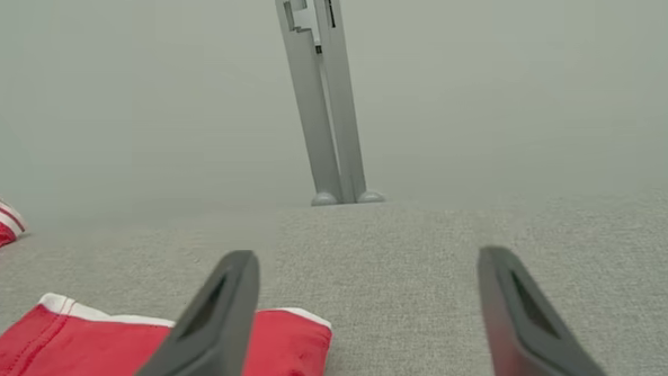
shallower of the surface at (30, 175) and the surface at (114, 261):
The surface at (114, 261)
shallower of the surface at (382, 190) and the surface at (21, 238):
The surface at (21, 238)
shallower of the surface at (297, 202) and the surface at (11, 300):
The surface at (11, 300)
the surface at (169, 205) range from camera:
33.8 in
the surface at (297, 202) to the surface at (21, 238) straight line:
14.9 in
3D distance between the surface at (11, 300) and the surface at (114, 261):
2.9 in
